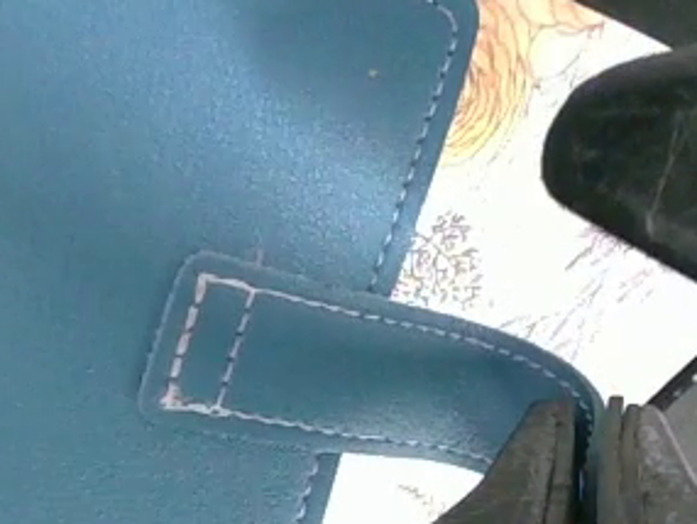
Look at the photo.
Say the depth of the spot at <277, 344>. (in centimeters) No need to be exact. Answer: 14cm.
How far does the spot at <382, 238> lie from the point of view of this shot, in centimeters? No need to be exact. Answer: 14cm.
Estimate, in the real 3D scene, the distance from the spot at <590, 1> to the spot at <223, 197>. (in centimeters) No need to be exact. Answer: 6cm.
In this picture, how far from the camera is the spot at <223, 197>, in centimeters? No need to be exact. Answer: 13cm.
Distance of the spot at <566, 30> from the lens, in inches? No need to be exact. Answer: 8in.
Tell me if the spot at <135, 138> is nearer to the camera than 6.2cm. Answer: No.
